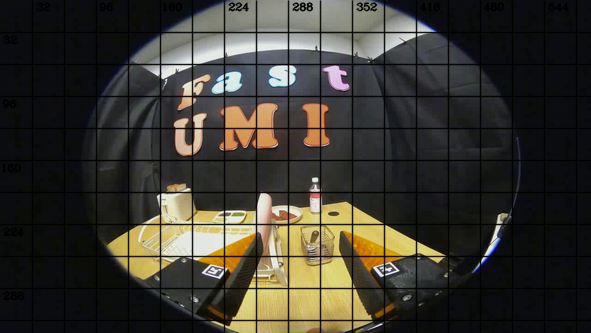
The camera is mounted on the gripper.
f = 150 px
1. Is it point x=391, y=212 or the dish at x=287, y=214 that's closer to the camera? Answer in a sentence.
Pretty sure it's the dish at x=287, y=214.
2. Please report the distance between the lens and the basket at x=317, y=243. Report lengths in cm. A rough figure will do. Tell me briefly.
30cm or so.
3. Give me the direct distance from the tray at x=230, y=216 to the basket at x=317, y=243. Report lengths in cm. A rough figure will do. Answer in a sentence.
My estimate is 51cm.
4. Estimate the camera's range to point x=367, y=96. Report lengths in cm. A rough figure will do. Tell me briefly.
Roughly 85cm from the viewpoint.
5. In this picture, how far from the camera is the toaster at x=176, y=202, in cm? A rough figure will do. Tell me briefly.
49cm from the camera.
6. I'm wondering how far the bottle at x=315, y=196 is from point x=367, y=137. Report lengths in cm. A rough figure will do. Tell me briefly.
Around 56cm, point to point.
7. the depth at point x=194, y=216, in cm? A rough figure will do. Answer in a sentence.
I'd estimate 62cm.
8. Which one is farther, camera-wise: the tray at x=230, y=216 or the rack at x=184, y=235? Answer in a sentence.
The more distant is the tray.
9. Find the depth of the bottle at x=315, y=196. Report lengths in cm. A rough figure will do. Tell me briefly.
About 68cm.
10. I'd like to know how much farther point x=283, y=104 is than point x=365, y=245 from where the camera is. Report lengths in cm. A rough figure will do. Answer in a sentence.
That's about 71cm.
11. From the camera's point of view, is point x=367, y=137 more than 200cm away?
nope
